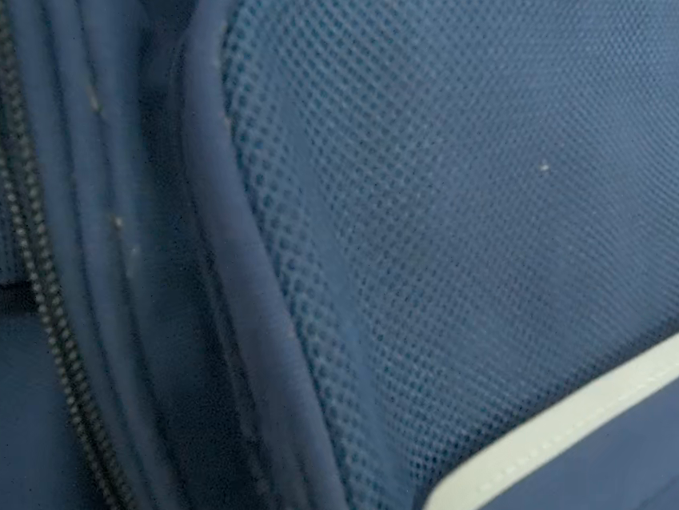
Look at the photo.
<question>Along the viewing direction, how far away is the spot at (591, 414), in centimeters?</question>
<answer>10.5cm.</answer>
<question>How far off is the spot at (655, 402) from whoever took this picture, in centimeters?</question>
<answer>11.6cm.</answer>
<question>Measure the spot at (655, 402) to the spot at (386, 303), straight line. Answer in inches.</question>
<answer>2.8in.</answer>
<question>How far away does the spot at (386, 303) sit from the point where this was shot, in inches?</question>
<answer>3.4in.</answer>
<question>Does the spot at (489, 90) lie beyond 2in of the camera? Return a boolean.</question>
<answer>True</answer>
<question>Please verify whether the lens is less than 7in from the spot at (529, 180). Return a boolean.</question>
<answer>True</answer>
